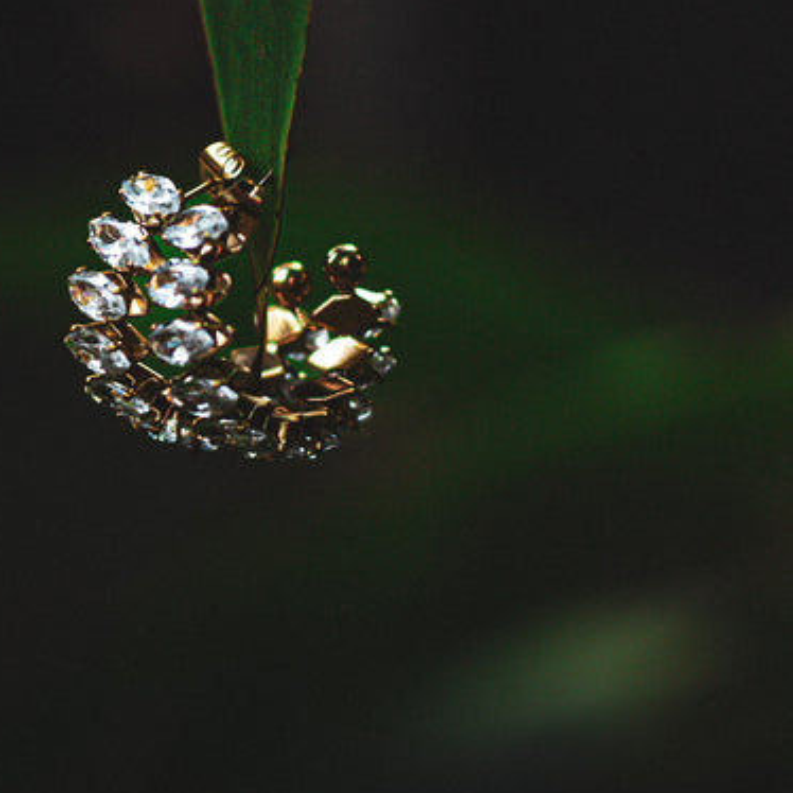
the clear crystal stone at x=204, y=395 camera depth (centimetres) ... 10.1
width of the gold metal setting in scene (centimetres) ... 2.0
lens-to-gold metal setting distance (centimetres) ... 9.8
